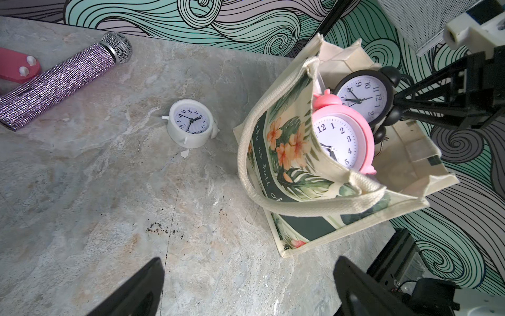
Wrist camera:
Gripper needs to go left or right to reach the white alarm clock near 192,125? Left.
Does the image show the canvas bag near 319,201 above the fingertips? Yes.
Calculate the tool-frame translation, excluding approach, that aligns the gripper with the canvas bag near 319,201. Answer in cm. 7.9 centimeters right; 3.9 centimeters down.
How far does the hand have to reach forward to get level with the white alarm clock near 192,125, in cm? 28.3 centimeters.
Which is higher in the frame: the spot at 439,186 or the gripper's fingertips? The spot at 439,186.
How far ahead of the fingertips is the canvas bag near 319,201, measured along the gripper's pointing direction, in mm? 96 millimeters.
